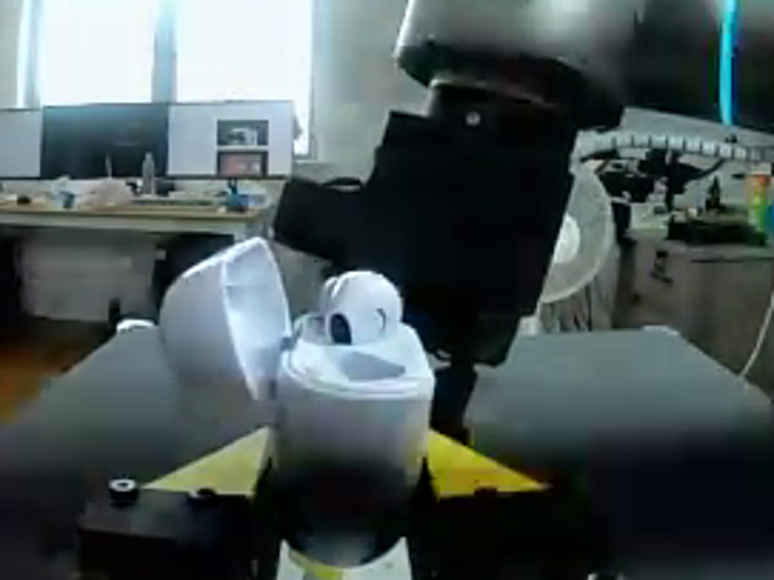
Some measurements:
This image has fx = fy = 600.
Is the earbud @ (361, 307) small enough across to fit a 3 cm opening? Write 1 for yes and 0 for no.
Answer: 1
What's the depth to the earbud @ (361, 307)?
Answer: About 10.4 cm from the camera.
